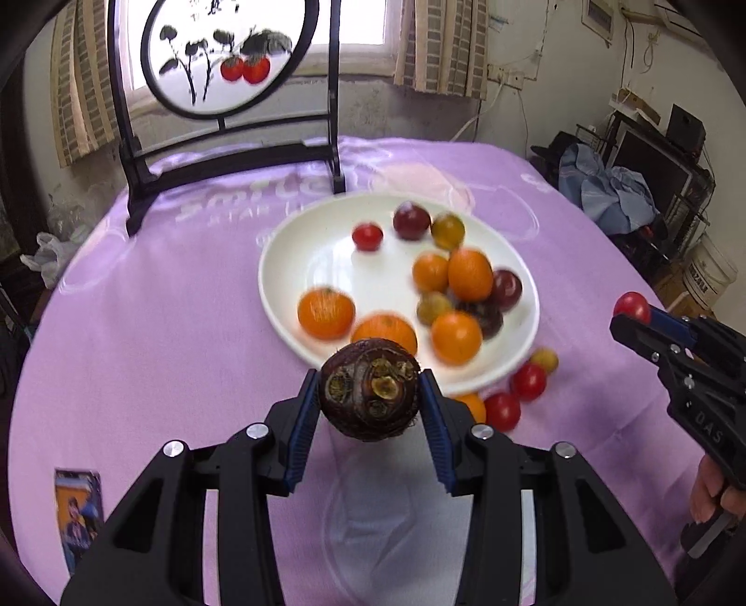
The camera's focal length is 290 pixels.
Question: Does the left half of the photo contain more or less of the red tomato at [529, 382] than the right half?
a. more b. less
Answer: b

Question: A person facing the same way as the camera: which side of the dark brown round fruit at [369, 382] is the red tomato at [529, 382] on for them, right or left?
a. right b. left
Answer: a

